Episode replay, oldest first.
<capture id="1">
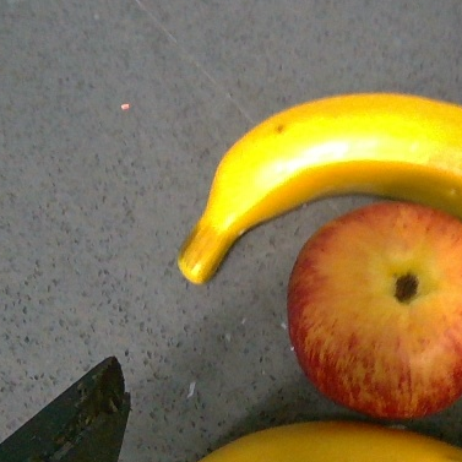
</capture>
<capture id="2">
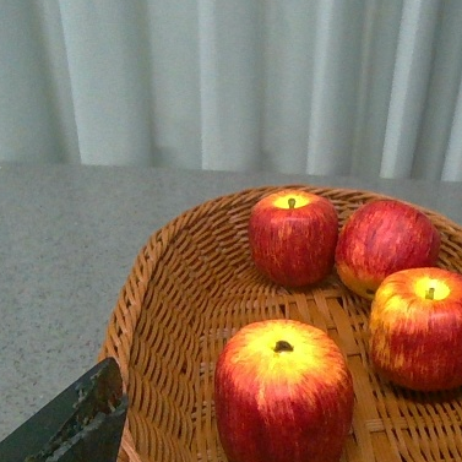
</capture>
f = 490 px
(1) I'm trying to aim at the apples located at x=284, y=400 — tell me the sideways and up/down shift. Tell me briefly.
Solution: 0.2 inches left and 3.4 inches down, roughly.
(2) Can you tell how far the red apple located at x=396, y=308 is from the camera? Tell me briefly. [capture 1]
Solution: The camera is 5.4 inches from the red apple located at x=396, y=308.
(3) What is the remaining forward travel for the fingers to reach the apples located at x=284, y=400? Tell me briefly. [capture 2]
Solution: 2.9 inches or so.
